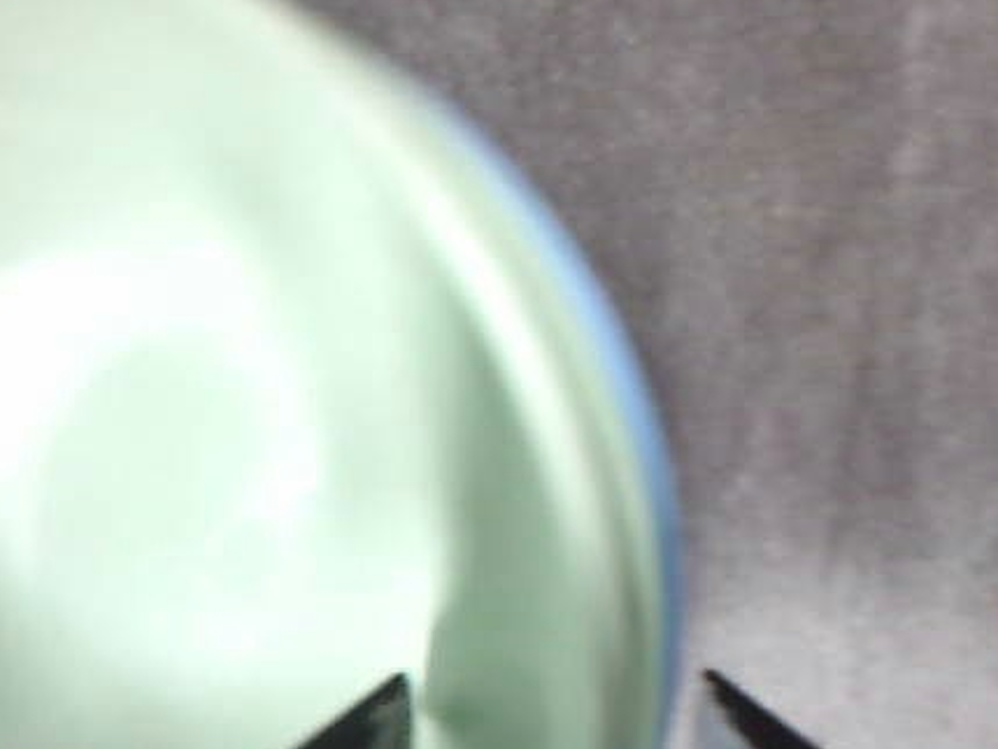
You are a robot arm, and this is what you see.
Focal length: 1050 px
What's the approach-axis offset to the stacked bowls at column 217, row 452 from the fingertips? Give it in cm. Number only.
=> 5
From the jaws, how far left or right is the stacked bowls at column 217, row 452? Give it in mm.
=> 55 to the left
